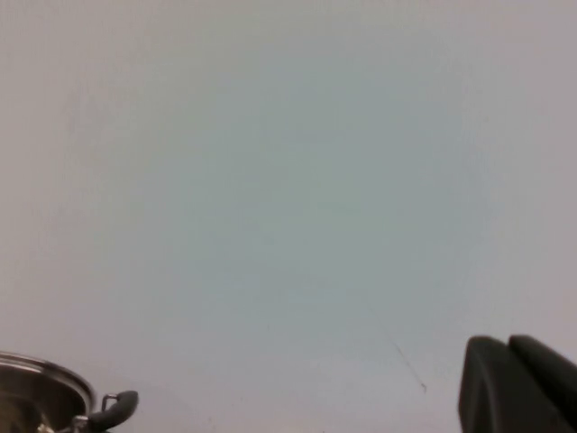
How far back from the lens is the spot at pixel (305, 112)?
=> 63 cm
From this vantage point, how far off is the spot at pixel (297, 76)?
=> 62 cm
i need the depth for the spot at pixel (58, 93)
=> 64 cm
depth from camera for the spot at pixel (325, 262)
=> 65 cm
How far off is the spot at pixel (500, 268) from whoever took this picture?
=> 64 cm
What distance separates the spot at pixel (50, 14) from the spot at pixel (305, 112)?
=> 31 cm
